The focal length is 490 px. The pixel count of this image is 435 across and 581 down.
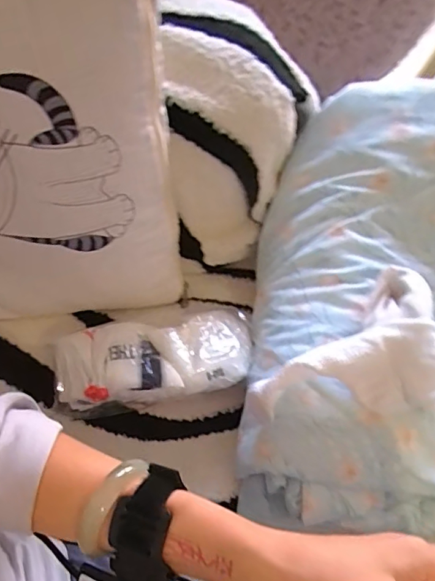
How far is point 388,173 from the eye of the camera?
54.4 cm

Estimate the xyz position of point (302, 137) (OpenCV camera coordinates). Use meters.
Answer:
(0.087, -0.159, 0.583)

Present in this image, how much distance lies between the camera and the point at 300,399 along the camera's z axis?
464 millimetres

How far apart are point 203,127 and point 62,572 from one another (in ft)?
1.383

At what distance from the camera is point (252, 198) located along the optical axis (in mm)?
579

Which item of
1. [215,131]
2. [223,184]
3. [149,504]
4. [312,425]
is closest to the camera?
[149,504]

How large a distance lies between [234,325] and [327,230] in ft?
0.442

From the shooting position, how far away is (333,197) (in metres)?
0.547

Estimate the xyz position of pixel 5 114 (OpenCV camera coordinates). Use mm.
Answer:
(-166, -133, 386)

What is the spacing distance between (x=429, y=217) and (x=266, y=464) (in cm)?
29.9

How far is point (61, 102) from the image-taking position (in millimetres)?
384

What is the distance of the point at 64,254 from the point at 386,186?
331 millimetres

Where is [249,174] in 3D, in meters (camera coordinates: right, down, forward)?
(0.030, -0.117, 0.555)

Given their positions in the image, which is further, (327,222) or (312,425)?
(327,222)

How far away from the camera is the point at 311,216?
55.1 centimetres

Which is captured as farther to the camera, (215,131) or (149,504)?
(215,131)

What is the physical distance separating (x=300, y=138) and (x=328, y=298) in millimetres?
188

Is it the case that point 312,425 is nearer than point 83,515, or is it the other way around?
point 83,515

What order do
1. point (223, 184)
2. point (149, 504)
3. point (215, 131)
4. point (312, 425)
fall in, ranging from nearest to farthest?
1. point (149, 504)
2. point (312, 425)
3. point (215, 131)
4. point (223, 184)

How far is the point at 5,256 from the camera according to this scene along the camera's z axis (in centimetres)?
48.9

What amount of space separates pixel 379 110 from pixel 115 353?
0.367 meters

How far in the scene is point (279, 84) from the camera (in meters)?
0.520

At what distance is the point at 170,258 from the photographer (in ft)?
1.789
